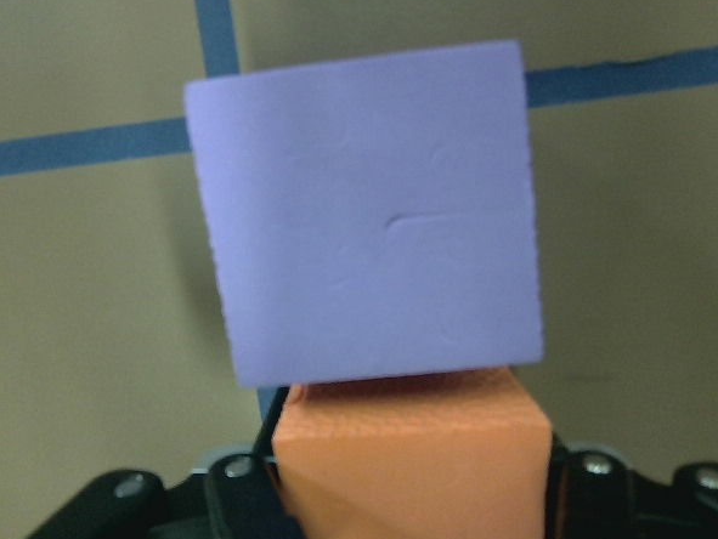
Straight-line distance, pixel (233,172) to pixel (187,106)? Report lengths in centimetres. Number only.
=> 1.4
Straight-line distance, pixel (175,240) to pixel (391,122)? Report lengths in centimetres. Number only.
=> 9.5
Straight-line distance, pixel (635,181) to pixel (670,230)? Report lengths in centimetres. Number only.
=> 1.8
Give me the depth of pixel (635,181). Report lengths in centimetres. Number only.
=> 16.3
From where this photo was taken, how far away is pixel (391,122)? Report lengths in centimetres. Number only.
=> 10.2
